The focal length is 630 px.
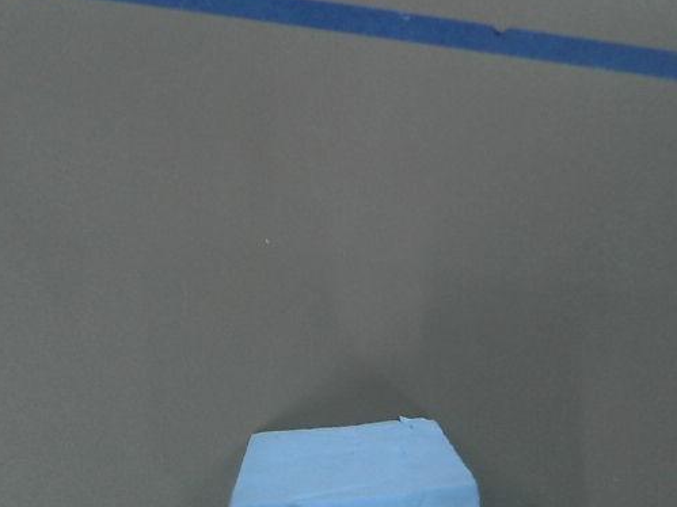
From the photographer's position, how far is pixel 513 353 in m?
0.208

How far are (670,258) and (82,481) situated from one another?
20.7cm

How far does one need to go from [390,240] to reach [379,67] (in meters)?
0.057

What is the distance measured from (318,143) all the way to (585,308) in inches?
4.08

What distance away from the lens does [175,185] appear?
20.5 cm

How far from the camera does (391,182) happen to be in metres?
0.206

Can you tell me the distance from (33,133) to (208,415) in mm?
108

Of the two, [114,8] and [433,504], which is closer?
[433,504]

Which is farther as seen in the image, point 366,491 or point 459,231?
point 459,231

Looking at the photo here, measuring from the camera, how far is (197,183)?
20.5 centimetres

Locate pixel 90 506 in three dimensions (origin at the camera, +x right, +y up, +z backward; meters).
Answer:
(-0.081, -0.083, -0.205)

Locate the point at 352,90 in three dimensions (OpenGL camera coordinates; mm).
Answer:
(4, 54, -206)

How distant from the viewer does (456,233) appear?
20.7 centimetres

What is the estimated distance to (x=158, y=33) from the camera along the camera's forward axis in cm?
20.4

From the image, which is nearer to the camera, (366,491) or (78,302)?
(366,491)

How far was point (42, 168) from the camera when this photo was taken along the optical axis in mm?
203

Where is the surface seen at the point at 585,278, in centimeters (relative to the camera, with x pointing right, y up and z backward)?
(8.1, -0.8, -20.9)

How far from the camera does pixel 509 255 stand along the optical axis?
20.8 cm

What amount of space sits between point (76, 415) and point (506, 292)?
0.146 meters

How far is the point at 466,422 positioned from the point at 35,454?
0.141 meters

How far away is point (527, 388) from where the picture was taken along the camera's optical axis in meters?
0.208
